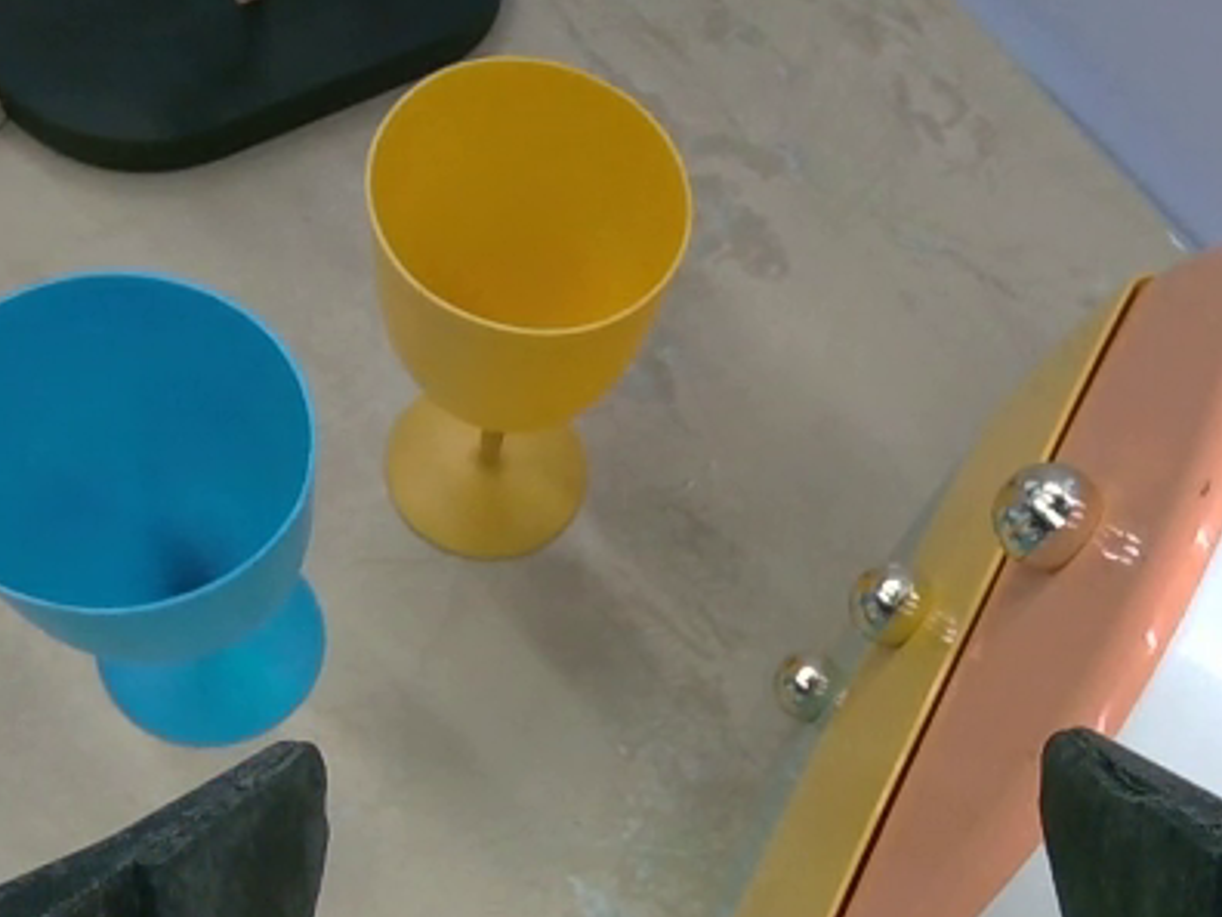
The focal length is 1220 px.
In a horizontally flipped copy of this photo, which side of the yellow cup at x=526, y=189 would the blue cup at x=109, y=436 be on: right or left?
Right
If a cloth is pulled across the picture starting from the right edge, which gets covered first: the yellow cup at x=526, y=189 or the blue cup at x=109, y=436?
The yellow cup
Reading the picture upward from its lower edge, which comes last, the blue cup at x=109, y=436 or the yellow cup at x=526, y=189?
The yellow cup
